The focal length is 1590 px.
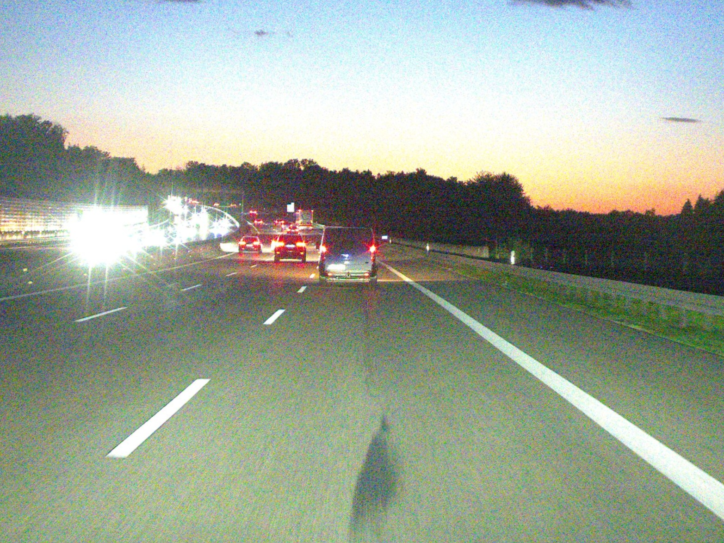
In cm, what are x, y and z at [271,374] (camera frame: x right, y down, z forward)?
(-104, 118, 1820)

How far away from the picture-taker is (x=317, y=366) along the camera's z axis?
63.7 ft

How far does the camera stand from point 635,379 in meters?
18.2

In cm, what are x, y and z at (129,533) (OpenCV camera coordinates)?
(-123, 137, 839)

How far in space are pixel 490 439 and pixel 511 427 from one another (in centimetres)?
87

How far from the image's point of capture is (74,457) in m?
11.2

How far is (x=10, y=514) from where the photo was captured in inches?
350

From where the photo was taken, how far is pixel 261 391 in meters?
16.2

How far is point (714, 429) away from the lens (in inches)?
525

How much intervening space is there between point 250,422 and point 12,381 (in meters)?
4.44

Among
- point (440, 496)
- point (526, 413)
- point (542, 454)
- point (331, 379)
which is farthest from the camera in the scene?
point (331, 379)

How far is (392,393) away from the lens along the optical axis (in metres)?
16.1

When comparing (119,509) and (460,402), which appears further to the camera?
(460,402)

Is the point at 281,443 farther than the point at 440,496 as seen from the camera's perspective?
Yes

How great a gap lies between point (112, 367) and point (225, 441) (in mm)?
6606

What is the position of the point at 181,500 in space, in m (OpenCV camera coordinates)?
(-1.07, 1.34, 9.39)

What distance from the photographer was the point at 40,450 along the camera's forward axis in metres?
11.5

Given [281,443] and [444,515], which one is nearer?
[444,515]

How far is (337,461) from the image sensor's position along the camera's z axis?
36.9 feet

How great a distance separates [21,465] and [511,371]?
9.24m

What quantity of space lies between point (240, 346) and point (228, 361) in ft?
9.79

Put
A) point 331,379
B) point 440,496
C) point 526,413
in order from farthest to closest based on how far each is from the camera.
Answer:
point 331,379
point 526,413
point 440,496

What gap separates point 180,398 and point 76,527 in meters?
6.87
